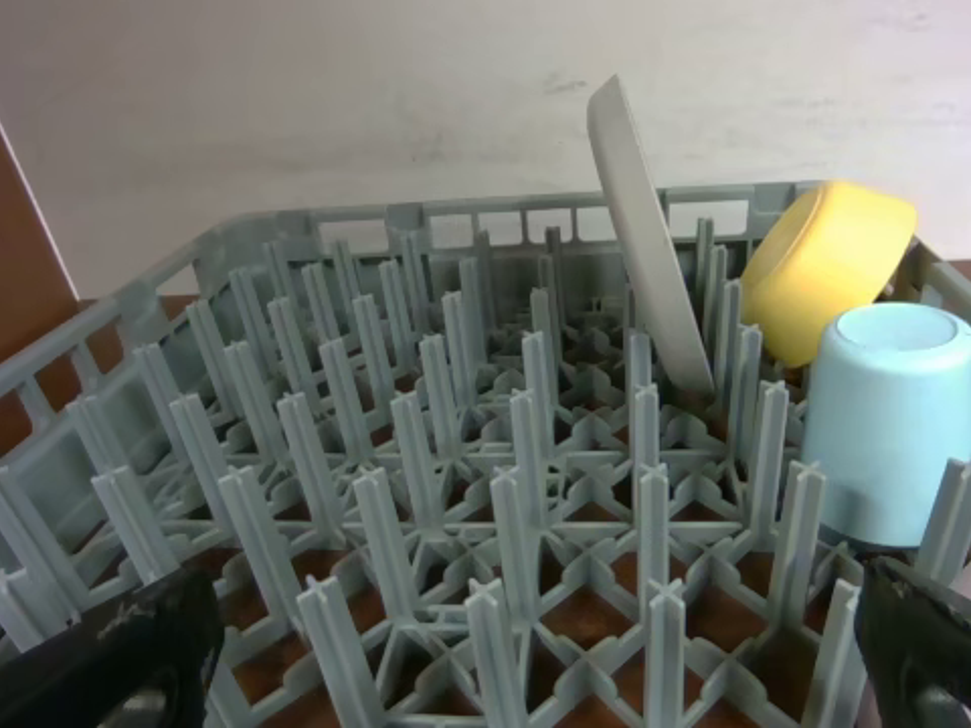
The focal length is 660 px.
Q: fingertips to the yellow bowl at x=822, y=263 under 76 cm?
A: Yep.
Q: gripper has to go right for the white plate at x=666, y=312?
A: Yep.
Q: After going 50 cm forward, am I still short of the white plate?
A: Nope.
